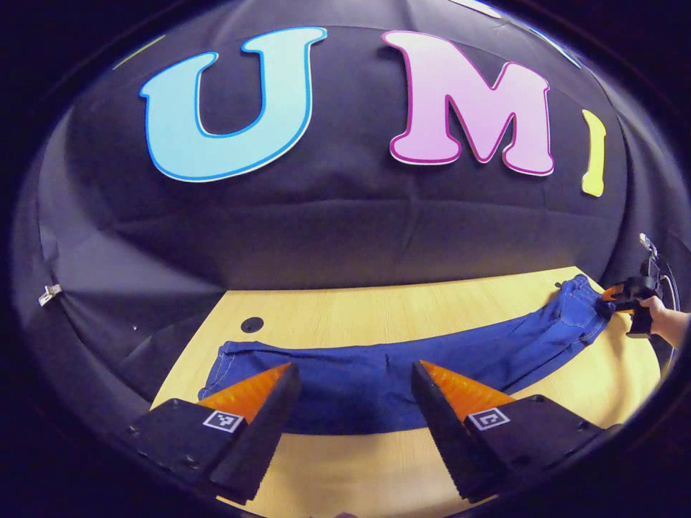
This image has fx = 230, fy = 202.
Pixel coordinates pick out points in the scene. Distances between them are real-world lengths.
The point at (405,363) lies at a distance from the point at (330,218) of about 31 cm.
The point at (168,318) lies at a distance from the point at (270,122) of about 60 cm.
The point at (313,121) lies at a distance from the point at (405,353) of about 44 cm.
